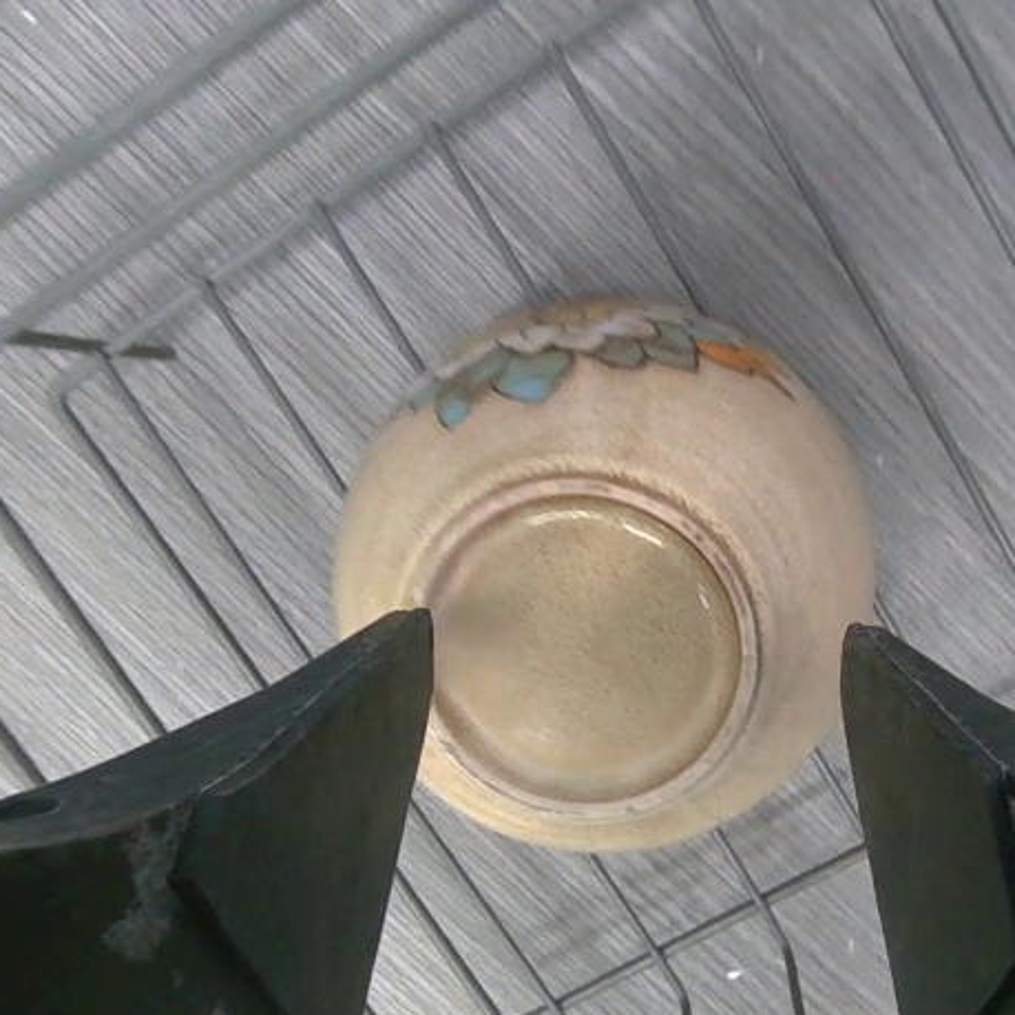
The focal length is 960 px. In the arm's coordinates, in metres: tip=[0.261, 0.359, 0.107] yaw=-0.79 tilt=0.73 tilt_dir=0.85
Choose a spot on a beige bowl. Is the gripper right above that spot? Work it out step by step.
Beige bowl: at (607, 503)
Spot straight below the gripper: (630, 636)
Error right in the picture ≈ -0.004 m
Error up in the picture ≈ 0.022 m
Picture right, in the arm's axes = (cos(yaw), sin(yaw)) = (cos(-0.79), sin(-0.79)) = (0.704, -0.710)
Picture up, in the arm's axes = (-sin(yaw), cos(yaw)) = (0.710, 0.704)
Move = error right × picture right + error up × picture up = -0.004 × (0.704, -0.710) + 0.022 × (0.710, 0.704) = (0.013, 0.018) m
Goal = tip + move = (0.261, 0.359) + (0.013, 0.018) = (0.274, 0.377) m
Distance to move = √(0.013² + 0.018²) = 0.022 m
Lined up (within 0.02 m)? 0.022 ≥ 0.02, so no
